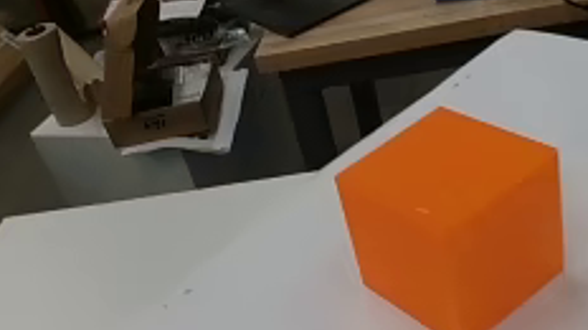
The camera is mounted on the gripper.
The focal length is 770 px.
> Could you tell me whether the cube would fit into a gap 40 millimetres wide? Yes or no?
no
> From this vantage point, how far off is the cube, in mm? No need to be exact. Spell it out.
two hundred twenty-five millimetres
